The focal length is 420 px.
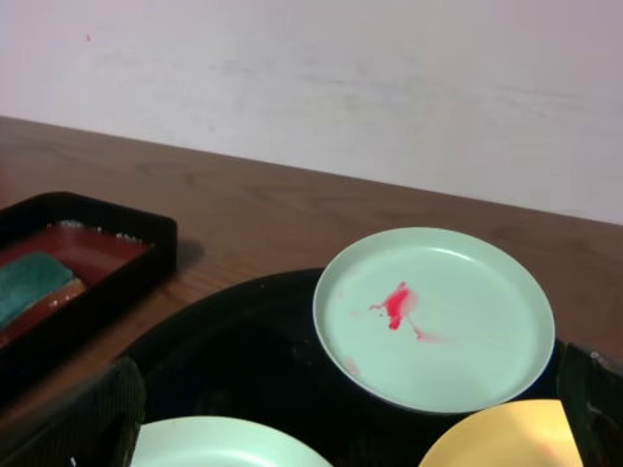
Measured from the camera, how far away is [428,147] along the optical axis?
0.569 metres

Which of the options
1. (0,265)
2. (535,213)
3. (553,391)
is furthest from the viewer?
(535,213)

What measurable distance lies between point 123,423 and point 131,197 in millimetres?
507

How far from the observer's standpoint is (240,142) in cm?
67.2

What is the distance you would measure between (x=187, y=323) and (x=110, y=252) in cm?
14.9

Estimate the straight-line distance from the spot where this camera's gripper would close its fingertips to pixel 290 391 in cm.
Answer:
21.3

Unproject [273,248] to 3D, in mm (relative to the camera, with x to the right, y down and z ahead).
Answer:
(-40, 16, 460)

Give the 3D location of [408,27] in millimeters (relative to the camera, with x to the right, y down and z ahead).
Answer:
(119, -252, 506)

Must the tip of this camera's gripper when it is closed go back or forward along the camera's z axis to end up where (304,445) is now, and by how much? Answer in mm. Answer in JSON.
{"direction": "forward", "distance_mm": 151}

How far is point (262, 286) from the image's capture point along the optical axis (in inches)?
15.17

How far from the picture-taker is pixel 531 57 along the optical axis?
0.483 meters

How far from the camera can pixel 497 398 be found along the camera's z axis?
0.885 ft

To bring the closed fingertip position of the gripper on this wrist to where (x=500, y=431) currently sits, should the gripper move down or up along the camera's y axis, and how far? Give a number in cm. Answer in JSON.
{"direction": "down", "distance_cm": 8.4}

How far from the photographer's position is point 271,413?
0.917 ft

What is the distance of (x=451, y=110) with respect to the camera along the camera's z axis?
1.765ft

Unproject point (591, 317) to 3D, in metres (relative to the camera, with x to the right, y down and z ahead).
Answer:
(0.259, 0.078, 0.371)

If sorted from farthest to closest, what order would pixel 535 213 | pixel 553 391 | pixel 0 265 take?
pixel 535 213, pixel 0 265, pixel 553 391

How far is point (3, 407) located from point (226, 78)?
1.609 feet

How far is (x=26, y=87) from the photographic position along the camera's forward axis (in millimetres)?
780

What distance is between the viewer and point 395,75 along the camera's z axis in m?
0.539

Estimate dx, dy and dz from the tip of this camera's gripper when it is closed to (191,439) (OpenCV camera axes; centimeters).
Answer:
(-7.7, 8.8, 16.0)

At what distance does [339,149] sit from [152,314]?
1.180ft

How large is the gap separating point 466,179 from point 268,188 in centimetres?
27.8

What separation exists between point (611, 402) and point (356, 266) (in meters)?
0.296

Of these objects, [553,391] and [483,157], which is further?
[483,157]

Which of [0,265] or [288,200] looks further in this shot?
[288,200]

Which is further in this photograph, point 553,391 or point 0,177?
point 0,177
